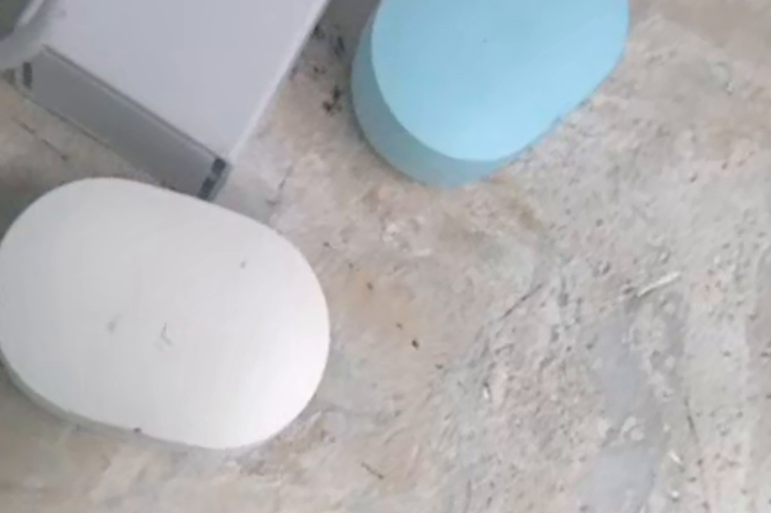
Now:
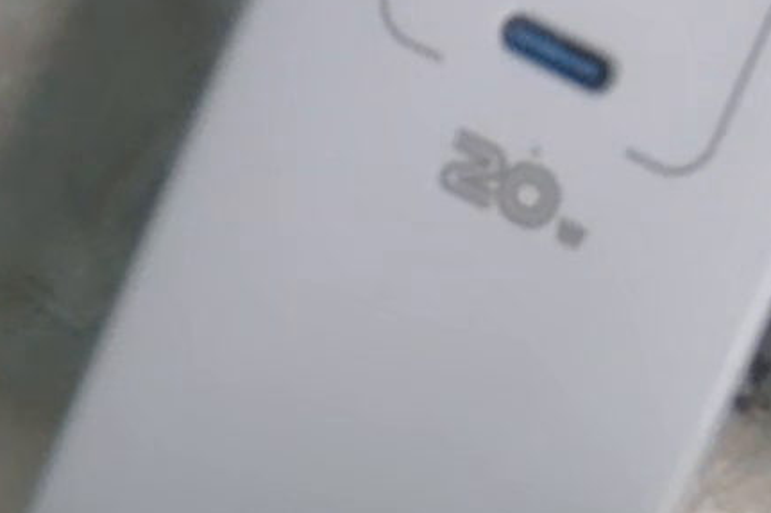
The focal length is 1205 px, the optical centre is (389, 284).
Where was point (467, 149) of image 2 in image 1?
out of view
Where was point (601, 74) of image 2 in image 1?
out of view
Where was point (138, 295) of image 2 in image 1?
out of view
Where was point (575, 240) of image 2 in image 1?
out of view
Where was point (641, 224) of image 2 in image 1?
out of view
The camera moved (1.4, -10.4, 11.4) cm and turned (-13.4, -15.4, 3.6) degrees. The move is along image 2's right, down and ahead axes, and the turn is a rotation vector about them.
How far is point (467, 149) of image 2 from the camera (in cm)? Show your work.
Same point in image 1: out of view, so can't triangulate
Depth ≈ 8.6 cm
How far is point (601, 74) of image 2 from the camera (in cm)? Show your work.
Same point in image 1: out of view, so can't triangulate
Depth ≈ 8.6 cm
